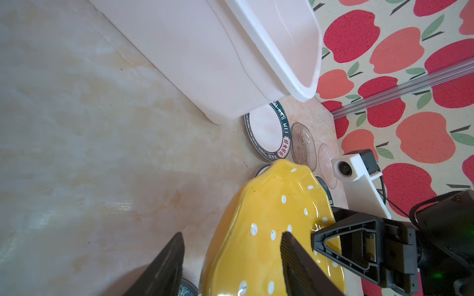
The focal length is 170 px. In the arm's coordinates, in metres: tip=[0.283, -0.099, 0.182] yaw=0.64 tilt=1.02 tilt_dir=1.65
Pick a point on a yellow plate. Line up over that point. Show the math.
Yellow plate: pixel (280, 202)
Spot straight below the gripper: (148, 220)
Gap right in the image ≈ 0.077 m
Gap up in the image ≈ 0.020 m
Image right, in the arm's axes = (cos(yaw), sin(yaw)) = (cos(0.64), sin(0.64)) = (0.802, 0.597)
Image up, in the arm's axes = (-sin(yaw), cos(yaw)) = (-0.597, 0.802)
Move = gap right × image right + gap up × image up = 0.077 × (0.802, 0.597) + 0.020 × (-0.597, 0.802) = (0.050, 0.062) m
Goal = tip + move = (0.283, -0.099) + (0.050, 0.062) = (0.333, -0.037) m
Distance to move = √(0.050² + 0.062²) = 0.080 m
Lined up before the move (within 0.02 m)? 0.080 ≥ 0.02, so no
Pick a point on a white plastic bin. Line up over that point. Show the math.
White plastic bin: pixel (236, 51)
Spot straight below the gripper: (148, 220)
Gap right in the image ≈ 0.030 m
Gap up in the image ≈ 0.174 m
Image right, in the arm's axes = (cos(yaw), sin(yaw)) = (cos(0.64), sin(0.64)) = (0.802, 0.597)
Image up, in the arm's axes = (-sin(yaw), cos(yaw)) = (-0.597, 0.802)
Move = gap right × image right + gap up × image up = 0.030 × (0.802, 0.597) + 0.174 × (-0.597, 0.802) = (-0.080, 0.157) m
Goal = tip + move = (0.283, -0.099) + (-0.080, 0.157) = (0.203, 0.058) m
Distance to move = √((-0.080)² + 0.157²) = 0.176 m
Lined up before the move (within 0.02 m)? 0.176 ≥ 0.02, so no
